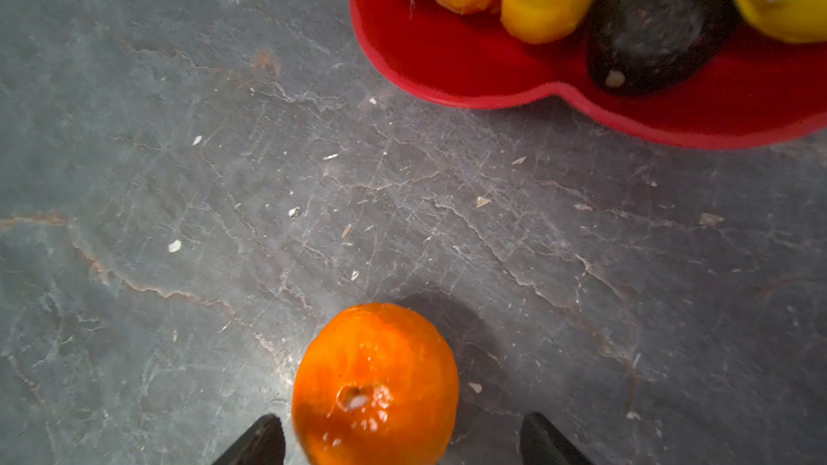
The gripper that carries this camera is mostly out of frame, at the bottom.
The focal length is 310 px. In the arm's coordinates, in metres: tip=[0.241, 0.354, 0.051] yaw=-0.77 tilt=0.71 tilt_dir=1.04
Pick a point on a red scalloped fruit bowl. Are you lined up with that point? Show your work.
Red scalloped fruit bowl: at (407, 44)
Spot straight below the gripper: (399, 436)
Gap right in the picture ≈ 0.005 m
Gap up in the picture ≈ 0.125 m
Picture right, in the arm's axes = (cos(yaw), sin(yaw)) = (cos(-0.77), sin(-0.77)) = (0.718, -0.696)
Picture up, in the arm's axes = (-sin(yaw), cos(yaw)) = (0.696, 0.718)
Move = gap right · picture right + gap up · picture up = 0.005 · (0.718, -0.696) + 0.125 · (0.696, 0.718) = (0.091, 0.086) m
Goal = tip + move = (0.241, 0.354) + (0.091, 0.086) = (0.332, 0.440) m
Distance to move = √(0.091² + 0.086²) = 0.125 m
Lined up (within 0.02 m)? 0.125 ≥ 0.02, so no
